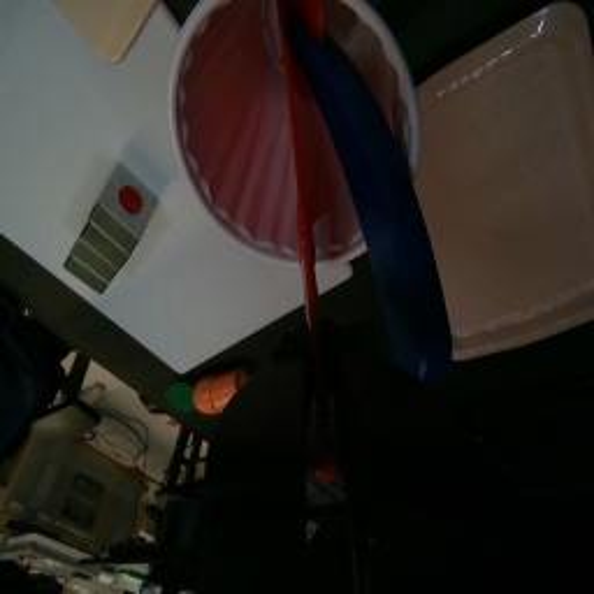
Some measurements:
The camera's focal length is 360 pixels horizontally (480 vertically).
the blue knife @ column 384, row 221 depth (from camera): 5.7 in
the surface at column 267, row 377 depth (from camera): 3.8 in
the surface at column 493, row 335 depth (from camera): 13.5 in
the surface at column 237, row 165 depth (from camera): 7.8 in
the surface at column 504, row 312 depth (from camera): 13.1 in
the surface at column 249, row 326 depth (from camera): 16.4 in
